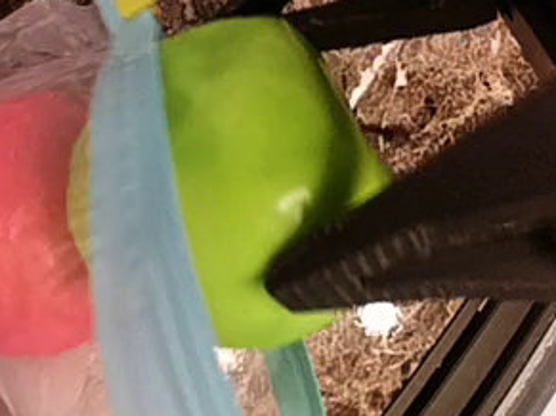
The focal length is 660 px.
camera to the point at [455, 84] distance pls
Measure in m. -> 0.32 metres.
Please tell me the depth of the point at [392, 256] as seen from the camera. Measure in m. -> 0.11 metres.
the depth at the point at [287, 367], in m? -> 0.16 metres.
